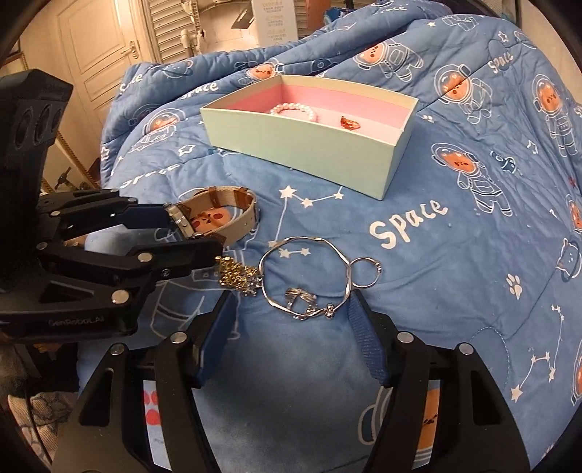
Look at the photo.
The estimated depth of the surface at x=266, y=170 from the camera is 0.192 meters.
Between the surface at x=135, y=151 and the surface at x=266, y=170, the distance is 0.210 meters.
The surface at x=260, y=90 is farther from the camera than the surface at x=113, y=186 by 0.050 meters.
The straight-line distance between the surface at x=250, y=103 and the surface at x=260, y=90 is 0.026 meters.
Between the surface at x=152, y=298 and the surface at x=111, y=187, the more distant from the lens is the surface at x=111, y=187.
